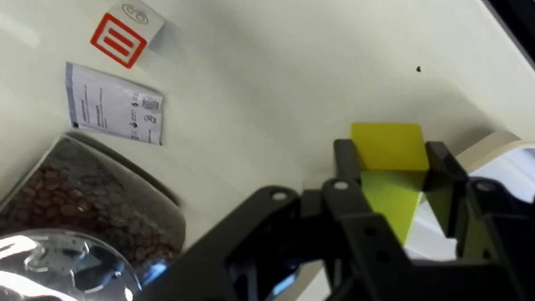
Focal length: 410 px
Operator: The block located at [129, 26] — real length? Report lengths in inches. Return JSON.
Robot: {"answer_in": 1.7}
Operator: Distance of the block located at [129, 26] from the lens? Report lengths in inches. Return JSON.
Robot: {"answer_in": 10.3}
